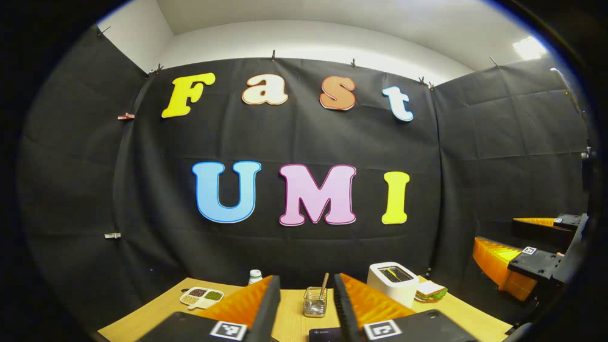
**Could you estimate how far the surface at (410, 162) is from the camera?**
Approximately 94 centimetres.

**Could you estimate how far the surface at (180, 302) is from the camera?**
Approximately 46 centimetres.

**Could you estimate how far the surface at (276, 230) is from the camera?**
Approximately 83 centimetres.

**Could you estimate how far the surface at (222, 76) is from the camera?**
Approximately 96 centimetres.

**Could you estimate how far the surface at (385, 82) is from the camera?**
Approximately 104 centimetres.

